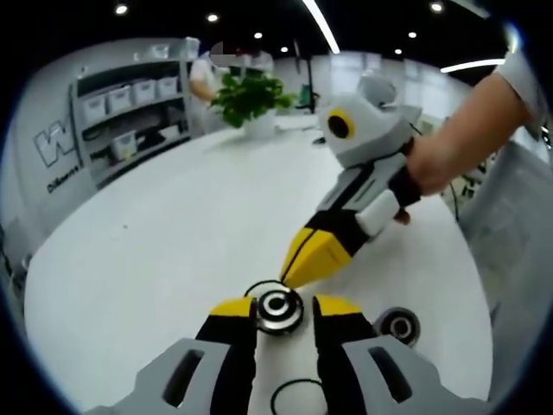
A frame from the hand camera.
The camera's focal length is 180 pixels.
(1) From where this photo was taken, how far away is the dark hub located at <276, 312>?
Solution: Its depth is about 12.5 centimetres.
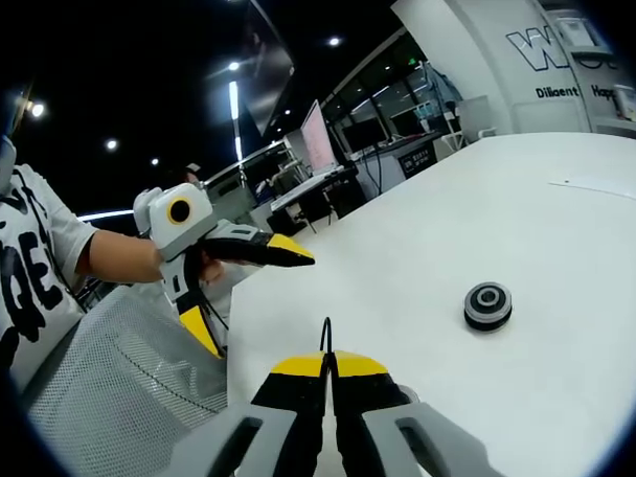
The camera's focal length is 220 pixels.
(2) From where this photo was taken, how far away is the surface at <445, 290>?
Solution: Its depth is about 18.9 centimetres.
